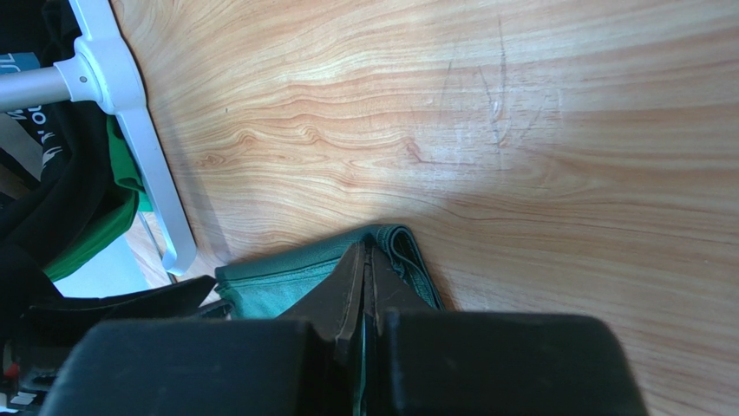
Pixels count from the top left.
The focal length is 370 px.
what is distance of the spot at (726,246) to the camera
Give it in inches. Roughly is fine. Number only. Answer: 3
I want to know how far the spot at (394,223) is from the spot at (126,39). Give it in inches. Roughly is fine. Number only. Answer: 11
How far from the camera would you say the spot at (273,284) is? Give it in inches. Roughly is fine. Number only. Answer: 9
